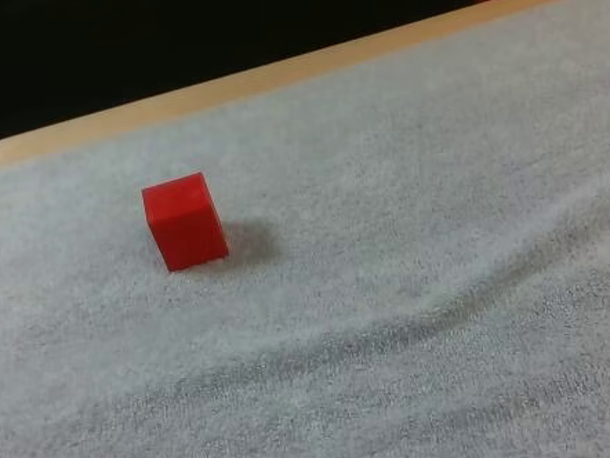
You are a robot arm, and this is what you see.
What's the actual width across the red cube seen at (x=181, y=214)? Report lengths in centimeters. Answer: About 3.8 cm
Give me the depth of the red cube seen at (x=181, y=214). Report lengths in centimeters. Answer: About 49.1 cm
